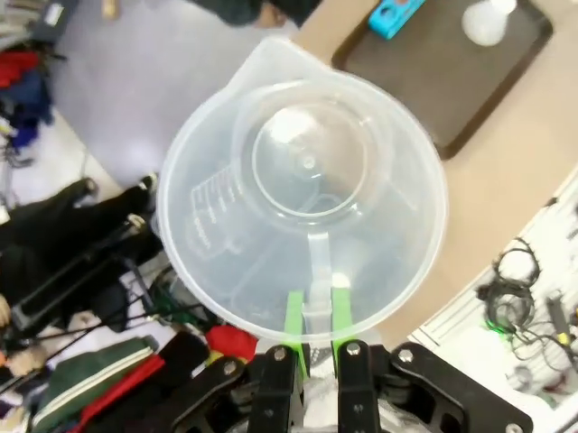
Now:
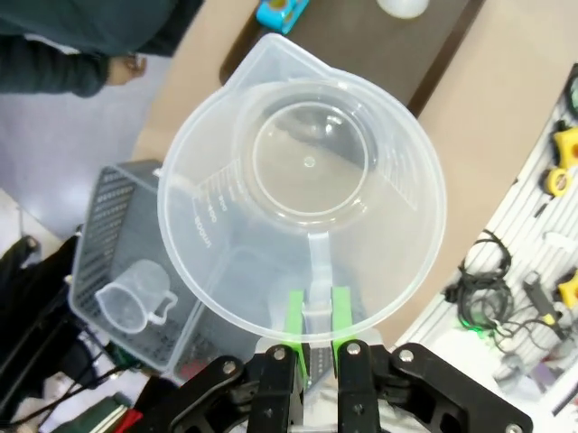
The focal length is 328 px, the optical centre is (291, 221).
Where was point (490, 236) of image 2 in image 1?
[526, 247]
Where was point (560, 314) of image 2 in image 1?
[573, 337]
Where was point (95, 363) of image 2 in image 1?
[129, 307]
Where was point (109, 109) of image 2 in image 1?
[196, 76]
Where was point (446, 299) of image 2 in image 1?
[477, 297]
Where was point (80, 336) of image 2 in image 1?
[123, 278]
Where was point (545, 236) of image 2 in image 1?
[572, 259]
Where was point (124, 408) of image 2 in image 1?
[149, 350]
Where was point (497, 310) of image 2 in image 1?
[519, 317]
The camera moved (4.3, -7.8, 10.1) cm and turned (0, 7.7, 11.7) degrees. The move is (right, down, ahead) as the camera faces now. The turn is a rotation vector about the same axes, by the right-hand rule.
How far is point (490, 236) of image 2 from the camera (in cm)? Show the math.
Same point in image 1: (526, 247)
Lens distortion: too large to triangulate
Estimated depth ~ 63.1 cm
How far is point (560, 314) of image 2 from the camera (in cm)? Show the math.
Same point in image 1: (573, 337)
Lens distortion: too large to triangulate
Estimated depth ~ 62.9 cm
